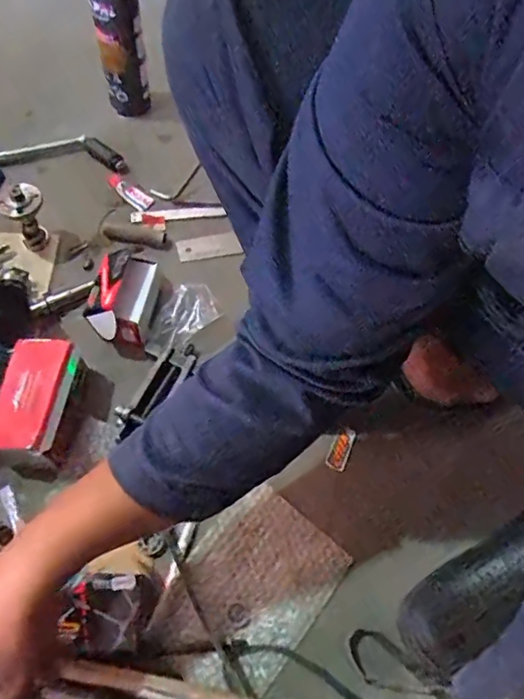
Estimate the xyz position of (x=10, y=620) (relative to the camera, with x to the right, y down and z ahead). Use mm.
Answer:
(-165, 177, 349)

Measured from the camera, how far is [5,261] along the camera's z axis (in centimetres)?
69.8

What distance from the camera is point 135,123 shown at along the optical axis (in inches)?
33.23

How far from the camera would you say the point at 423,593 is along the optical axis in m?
0.533

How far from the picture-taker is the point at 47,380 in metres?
0.549

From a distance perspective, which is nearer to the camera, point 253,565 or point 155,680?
point 155,680

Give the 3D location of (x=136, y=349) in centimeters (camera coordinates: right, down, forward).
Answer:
(-15.5, 0.0, 65.6)

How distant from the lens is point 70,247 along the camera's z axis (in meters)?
0.728

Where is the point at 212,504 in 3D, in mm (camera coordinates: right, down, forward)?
(-37, 115, 400)

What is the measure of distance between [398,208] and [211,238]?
49.5 centimetres

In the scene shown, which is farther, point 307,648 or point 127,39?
point 127,39

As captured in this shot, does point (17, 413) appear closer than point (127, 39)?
Yes

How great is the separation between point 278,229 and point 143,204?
0.485m

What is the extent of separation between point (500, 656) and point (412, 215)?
0.353m

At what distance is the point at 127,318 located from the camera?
609mm

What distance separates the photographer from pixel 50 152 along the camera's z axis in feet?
2.648

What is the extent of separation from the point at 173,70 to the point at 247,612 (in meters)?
0.483

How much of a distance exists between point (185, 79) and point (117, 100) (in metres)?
0.493

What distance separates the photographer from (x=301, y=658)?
0.521 metres

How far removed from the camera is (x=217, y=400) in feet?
1.281

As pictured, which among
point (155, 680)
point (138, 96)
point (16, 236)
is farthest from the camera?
point (138, 96)

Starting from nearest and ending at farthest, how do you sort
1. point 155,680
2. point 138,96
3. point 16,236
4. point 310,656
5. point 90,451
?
point 155,680 → point 310,656 → point 90,451 → point 16,236 → point 138,96

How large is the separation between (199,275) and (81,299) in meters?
0.154
